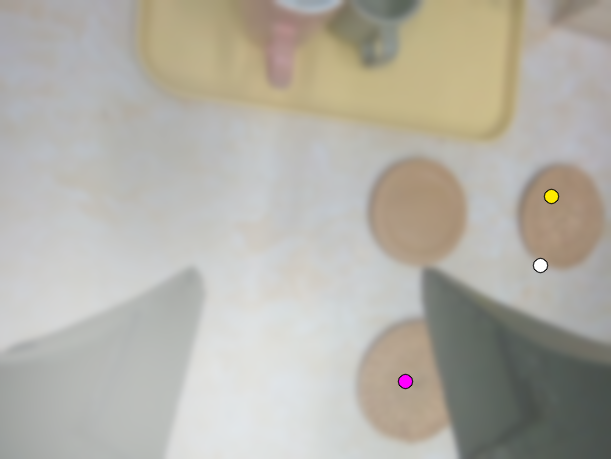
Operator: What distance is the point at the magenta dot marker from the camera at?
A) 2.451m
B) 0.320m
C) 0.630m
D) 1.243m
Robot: B) 0.320m
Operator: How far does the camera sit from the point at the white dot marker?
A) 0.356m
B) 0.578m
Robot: A) 0.356m
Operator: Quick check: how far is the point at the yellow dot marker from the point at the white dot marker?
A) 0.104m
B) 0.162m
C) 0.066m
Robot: C) 0.066m
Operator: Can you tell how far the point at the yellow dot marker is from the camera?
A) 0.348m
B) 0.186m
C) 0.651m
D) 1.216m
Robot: A) 0.348m
